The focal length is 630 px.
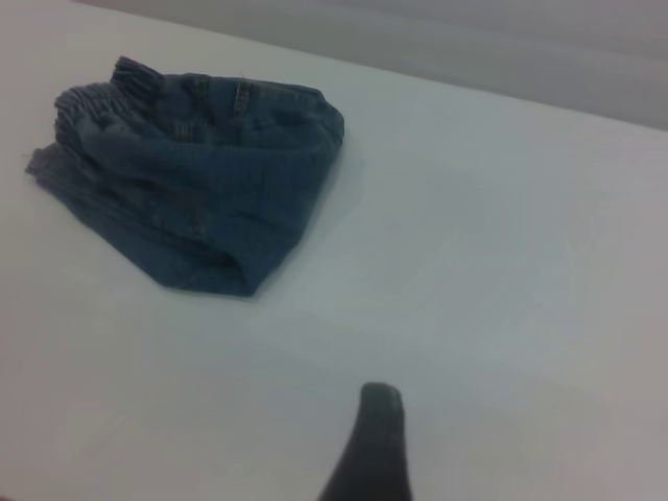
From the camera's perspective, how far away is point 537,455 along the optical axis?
456 mm

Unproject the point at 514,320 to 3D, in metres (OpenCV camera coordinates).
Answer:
(0.155, 0.054, 0.530)

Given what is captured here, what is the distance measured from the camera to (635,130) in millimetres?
710

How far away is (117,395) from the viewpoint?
46.7 centimetres

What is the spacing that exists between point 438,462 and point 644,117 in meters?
0.825

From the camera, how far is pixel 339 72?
761 millimetres

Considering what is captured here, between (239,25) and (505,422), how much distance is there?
2.101 ft

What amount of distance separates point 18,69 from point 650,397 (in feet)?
2.358

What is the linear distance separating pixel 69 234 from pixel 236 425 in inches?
9.47

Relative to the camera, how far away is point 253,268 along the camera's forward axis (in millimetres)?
522

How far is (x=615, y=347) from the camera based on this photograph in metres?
0.518

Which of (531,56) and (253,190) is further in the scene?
(531,56)

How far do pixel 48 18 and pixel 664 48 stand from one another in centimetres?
74.2

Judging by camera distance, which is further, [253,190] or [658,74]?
[658,74]

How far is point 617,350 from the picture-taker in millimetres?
516

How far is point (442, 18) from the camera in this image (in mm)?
793

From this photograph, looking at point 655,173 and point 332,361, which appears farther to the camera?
point 655,173

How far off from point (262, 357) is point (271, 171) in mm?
167

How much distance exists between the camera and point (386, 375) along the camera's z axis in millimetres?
489

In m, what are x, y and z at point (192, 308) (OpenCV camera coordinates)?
(-0.110, 0.043, 0.519)

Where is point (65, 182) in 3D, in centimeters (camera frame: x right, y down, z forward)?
(-24.2, -6.8, 59.1)
